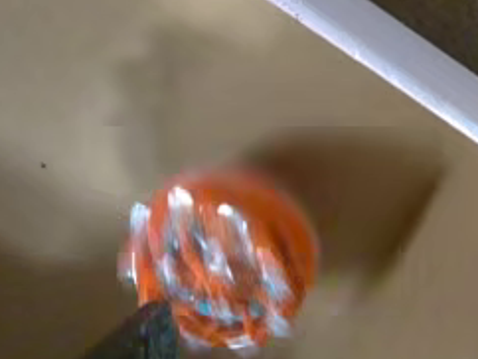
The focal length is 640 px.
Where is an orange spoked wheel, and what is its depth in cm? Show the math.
Location: (222, 257)
Edge pixels: (150, 200), (296, 311)
Span in pixels = √((296 − 150)² + (311 − 200)²) = 183 px
Real span ≈ 5.7 cm
Distance from the camera = focal length × real span ÷ span in pixels = 640 × 5.7 ÷ 183 = 19.9 cm
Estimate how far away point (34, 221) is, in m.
0.208
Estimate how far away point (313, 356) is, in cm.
22.5
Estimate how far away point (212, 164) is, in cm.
20.4
